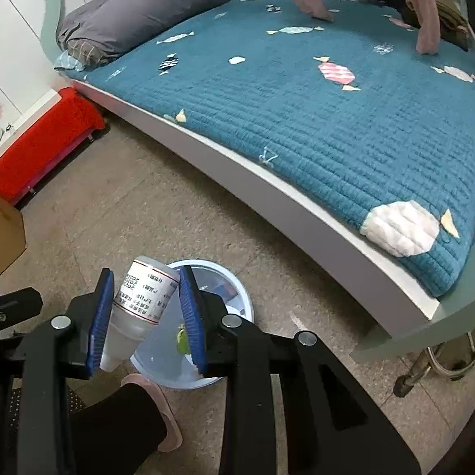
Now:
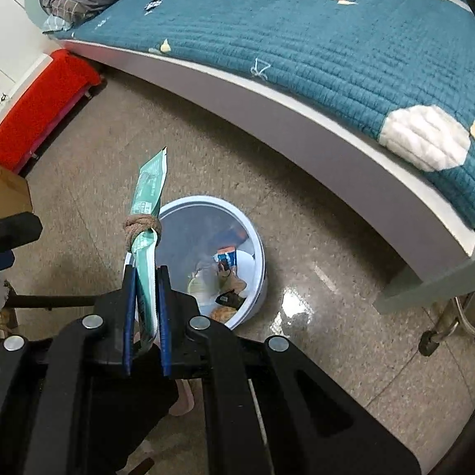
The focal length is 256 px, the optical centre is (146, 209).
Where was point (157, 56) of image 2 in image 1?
[171, 124]
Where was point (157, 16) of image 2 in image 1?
[172, 79]
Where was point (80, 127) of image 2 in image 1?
[80, 169]
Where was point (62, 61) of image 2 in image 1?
[70, 101]
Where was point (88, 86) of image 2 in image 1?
[92, 129]
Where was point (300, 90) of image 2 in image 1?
[300, 183]
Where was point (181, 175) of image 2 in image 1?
[177, 231]
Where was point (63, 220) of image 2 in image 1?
[56, 260]
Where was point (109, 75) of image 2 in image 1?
[113, 121]
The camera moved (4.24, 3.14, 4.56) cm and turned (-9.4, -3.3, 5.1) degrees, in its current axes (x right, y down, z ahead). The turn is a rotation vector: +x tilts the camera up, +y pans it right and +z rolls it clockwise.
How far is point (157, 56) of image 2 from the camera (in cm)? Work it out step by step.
Same point in image 1: (171, 124)
Lens distortion: too large to triangulate
Estimated depth ≈ 44.9 cm
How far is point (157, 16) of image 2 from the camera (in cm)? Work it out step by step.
Same point in image 1: (172, 79)
Lens distortion: too large to triangulate
Estimated depth ≈ 49.0 cm
